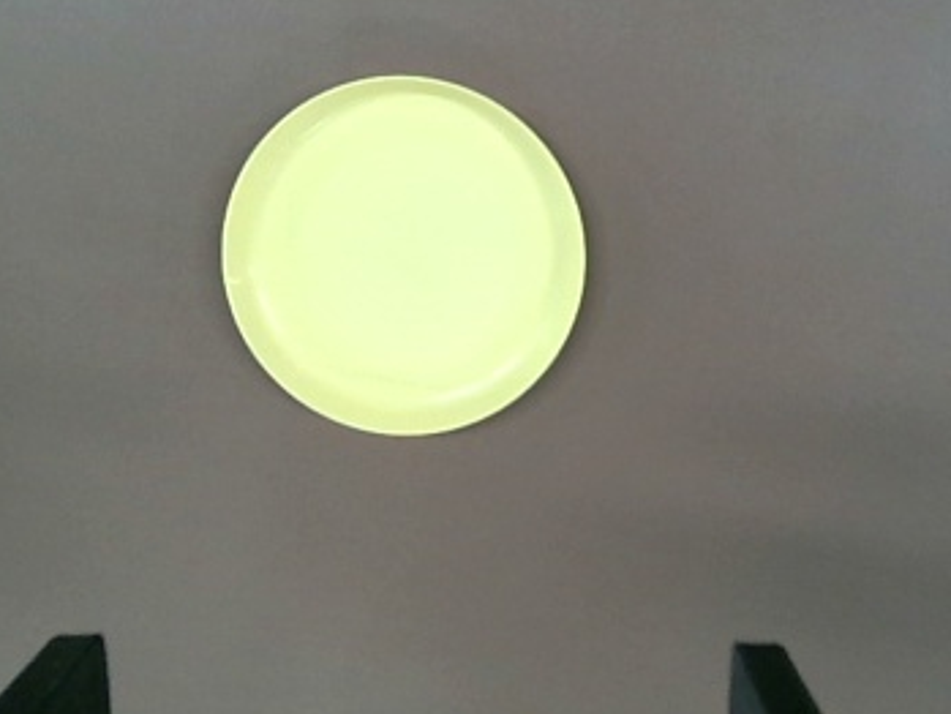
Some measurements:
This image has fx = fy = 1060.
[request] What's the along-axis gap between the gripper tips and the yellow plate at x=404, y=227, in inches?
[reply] 15.4 inches.
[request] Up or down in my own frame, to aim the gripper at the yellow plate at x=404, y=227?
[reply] Up.
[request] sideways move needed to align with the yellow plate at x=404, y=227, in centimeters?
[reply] 3.5 centimeters left.
